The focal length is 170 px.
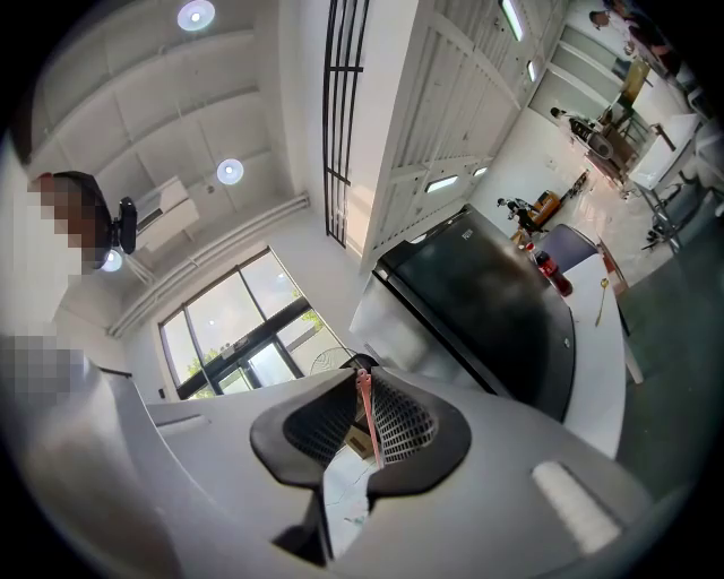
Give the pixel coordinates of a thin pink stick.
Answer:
(365, 416)

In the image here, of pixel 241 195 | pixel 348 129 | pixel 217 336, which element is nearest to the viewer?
pixel 348 129

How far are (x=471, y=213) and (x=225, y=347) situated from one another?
13.262 feet

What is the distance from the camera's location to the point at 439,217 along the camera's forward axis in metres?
4.317

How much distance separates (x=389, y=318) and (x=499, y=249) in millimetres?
302

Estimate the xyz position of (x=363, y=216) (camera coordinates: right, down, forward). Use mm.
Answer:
(-7, -993, 2314)

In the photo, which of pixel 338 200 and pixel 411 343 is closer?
pixel 411 343

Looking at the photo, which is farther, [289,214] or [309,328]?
[289,214]

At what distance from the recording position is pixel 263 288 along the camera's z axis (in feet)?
11.000

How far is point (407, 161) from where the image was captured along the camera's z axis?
207.7cm

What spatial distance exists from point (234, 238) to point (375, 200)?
322.4cm

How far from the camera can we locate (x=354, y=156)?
1737 millimetres

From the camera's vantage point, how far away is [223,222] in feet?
10.960

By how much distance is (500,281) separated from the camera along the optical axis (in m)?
0.272

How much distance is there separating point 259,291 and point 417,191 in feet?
12.363

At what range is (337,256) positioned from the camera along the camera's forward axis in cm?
359.9

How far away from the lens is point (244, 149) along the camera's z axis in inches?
105.15

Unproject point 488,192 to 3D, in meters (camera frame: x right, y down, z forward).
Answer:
(3.735, -2.830, 4.094)
